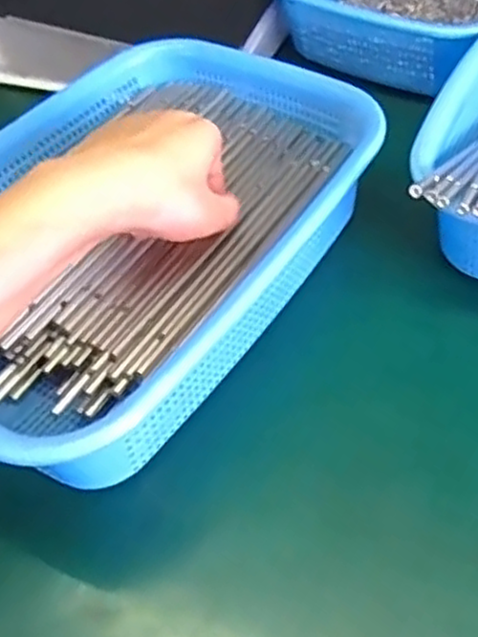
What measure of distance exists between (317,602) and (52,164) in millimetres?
224

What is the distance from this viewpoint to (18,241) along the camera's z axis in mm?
302

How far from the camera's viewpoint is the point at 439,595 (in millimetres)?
316

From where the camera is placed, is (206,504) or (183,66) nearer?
(206,504)

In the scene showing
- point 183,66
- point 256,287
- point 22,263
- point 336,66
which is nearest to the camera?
point 22,263

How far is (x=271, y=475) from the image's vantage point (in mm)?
365

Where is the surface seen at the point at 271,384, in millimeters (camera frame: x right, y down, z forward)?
(18, 35, 395)

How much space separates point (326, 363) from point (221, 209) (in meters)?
0.104

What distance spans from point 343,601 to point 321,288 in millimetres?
176

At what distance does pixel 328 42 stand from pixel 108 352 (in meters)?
0.324

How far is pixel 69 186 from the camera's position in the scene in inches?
12.61

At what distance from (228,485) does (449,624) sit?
0.381 feet

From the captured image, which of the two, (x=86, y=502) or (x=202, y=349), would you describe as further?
(x=86, y=502)

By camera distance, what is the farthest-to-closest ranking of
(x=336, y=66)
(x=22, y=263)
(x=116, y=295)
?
(x=336, y=66)
(x=116, y=295)
(x=22, y=263)

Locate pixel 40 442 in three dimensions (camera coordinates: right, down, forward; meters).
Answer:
(-0.079, 0.049, 0.311)

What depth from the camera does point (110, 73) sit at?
475 mm

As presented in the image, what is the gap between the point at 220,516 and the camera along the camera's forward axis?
1.165 feet

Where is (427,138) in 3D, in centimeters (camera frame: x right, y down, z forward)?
(10.7, -10.2, 39.5)

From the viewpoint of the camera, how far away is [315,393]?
39.3cm

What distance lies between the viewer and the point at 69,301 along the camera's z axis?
15.63 inches

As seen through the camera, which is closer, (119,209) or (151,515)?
(119,209)

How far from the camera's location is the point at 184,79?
489 mm

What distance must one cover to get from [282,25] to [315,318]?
286mm
